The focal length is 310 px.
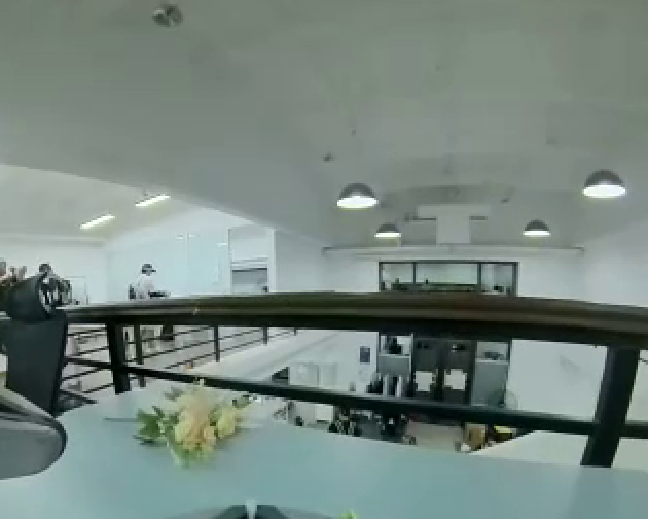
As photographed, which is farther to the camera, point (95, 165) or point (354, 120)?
point (354, 120)

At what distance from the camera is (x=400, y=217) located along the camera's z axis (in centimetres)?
643.5

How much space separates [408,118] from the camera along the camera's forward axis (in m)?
4.22

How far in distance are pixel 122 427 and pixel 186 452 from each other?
211 mm

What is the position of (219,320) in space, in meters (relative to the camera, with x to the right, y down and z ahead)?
(-0.260, 0.144, 0.736)

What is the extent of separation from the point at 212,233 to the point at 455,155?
4.23 m

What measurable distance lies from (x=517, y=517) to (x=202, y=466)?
0.45 m

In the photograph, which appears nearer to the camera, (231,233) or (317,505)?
(317,505)

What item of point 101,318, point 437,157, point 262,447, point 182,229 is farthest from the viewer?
point 182,229

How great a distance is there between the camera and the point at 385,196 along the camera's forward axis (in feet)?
20.78

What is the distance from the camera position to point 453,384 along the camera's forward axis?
6.67 m

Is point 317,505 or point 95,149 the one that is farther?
point 95,149

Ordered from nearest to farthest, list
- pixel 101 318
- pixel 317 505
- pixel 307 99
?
pixel 317 505 → pixel 101 318 → pixel 307 99

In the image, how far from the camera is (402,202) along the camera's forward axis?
20.619 ft

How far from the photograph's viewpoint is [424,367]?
691.7 cm

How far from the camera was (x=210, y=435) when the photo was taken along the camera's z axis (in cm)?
41.0

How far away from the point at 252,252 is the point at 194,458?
5.32m

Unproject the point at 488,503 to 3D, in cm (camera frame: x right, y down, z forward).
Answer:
(23.4, 29.3, 31.0)

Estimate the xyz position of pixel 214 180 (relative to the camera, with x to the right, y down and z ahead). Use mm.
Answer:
(-1351, -1066, 3951)

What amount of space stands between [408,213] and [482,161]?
1.73m

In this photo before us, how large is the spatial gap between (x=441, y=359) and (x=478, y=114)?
499.7cm

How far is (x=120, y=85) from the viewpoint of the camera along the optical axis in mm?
2456

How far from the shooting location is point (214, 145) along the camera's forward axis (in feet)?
12.26
